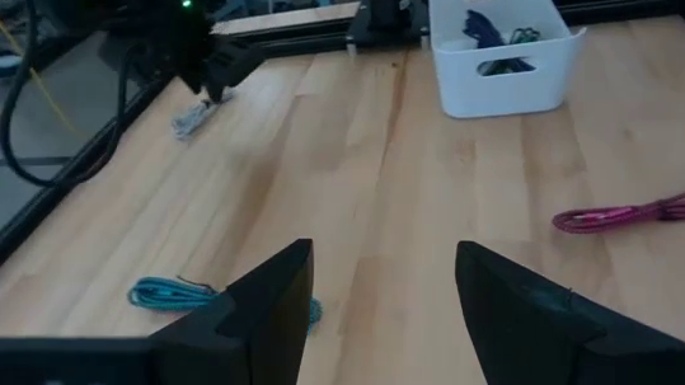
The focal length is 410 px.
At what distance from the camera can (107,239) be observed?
1.412 feet

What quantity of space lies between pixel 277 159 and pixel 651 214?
34.9 cm

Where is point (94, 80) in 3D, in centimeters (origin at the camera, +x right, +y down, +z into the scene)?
(-193.9, -87.6, 324.7)

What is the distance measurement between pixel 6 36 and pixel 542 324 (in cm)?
449.4

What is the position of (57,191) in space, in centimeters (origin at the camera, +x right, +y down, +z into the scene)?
(-34.6, -0.2, 50.5)

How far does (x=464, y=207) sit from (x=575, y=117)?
0.535 ft

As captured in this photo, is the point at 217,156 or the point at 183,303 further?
the point at 217,156

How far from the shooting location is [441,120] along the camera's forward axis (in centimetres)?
44.8

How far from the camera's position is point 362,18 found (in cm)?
62.7

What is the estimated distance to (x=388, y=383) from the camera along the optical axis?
0.862ft

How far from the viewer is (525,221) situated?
32.8 cm

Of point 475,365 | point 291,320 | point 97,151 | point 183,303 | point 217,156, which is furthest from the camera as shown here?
point 97,151

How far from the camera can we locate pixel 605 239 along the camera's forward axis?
11.77 inches

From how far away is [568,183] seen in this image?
345 mm

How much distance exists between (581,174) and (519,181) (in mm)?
52

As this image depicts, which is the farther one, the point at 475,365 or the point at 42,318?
the point at 42,318

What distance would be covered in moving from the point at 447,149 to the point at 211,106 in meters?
0.338

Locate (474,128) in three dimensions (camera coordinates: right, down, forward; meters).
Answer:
(0.138, -0.066, 0.425)

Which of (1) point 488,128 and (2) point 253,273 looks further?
(1) point 488,128

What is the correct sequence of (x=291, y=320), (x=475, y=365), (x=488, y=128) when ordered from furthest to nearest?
1. (x=488, y=128)
2. (x=475, y=365)
3. (x=291, y=320)

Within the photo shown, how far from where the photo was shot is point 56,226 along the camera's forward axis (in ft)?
1.539

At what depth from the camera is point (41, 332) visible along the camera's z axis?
0.360 metres

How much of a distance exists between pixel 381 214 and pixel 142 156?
34.3 cm
